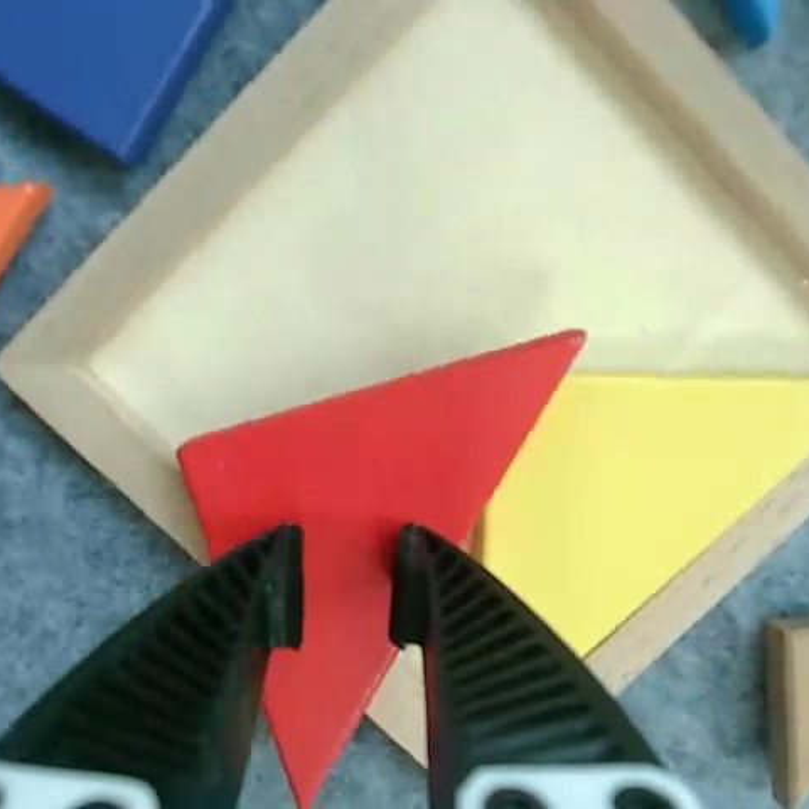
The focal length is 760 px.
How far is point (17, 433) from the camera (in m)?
0.14
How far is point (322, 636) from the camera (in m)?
0.12
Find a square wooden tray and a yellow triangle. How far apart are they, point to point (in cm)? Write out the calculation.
Square wooden tray: at (445, 181), depth: about 13.1 cm
Yellow triangle: at (632, 471), depth: about 13.2 cm
Gap across the image: about 6.0 cm
Depth gap = 13.2 - 13.1 = 0.1 cm
Distance = sqrt(gap across the image^2 + depth gap^2) = sqrt(6.0^2 + 0.1^2) = 6.0 cm
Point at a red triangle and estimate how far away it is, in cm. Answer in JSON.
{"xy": [353, 467], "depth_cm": 12.0}
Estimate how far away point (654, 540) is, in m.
0.13
